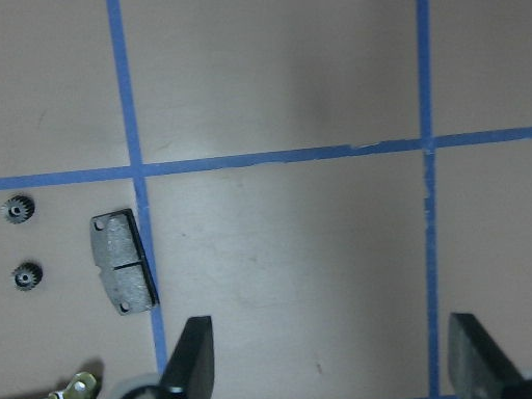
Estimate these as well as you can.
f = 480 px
> What's the approach-axis offset to the bearing gear at x=17, y=209 from the fingertips? Answer in centimeters. Just the number.
26.5
> I need to center on the bearing gear at x=17, y=209. Shift left or right?
left
